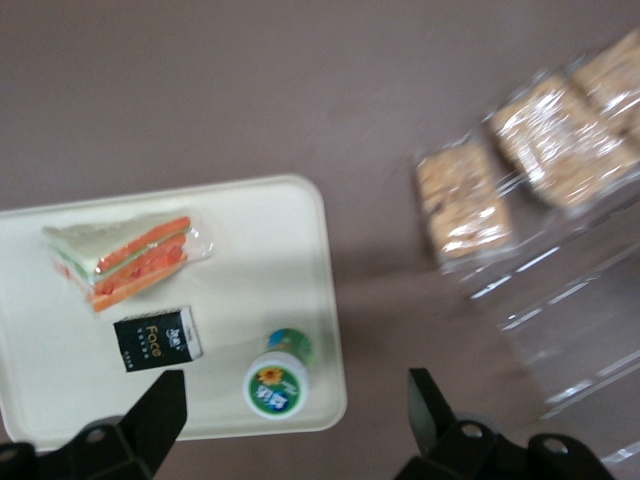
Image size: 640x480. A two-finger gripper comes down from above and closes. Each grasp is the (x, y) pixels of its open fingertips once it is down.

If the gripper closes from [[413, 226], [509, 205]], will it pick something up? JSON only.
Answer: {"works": true}

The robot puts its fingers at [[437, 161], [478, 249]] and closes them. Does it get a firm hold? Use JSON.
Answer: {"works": false, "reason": "finger_hits_object"}

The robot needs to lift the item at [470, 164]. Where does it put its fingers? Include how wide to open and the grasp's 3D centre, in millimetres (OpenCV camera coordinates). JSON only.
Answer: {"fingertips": [[410, 215], [505, 191]], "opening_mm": 87, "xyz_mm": [121, -34, 350]}

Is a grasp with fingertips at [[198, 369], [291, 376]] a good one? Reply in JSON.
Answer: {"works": false, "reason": "finger_hits_object"}

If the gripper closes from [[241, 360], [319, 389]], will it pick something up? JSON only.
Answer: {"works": true}

